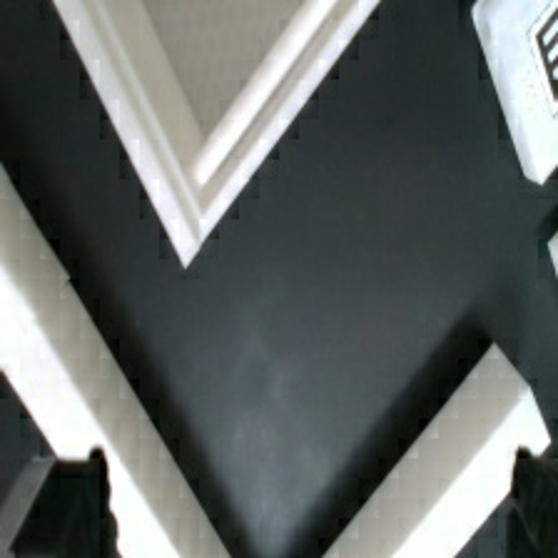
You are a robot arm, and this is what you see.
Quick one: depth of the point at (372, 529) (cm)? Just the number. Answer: 20.2
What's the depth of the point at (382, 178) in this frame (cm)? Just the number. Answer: 18.7
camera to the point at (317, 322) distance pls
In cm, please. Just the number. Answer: 19.8
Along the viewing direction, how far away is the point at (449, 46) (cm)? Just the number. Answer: 17.9
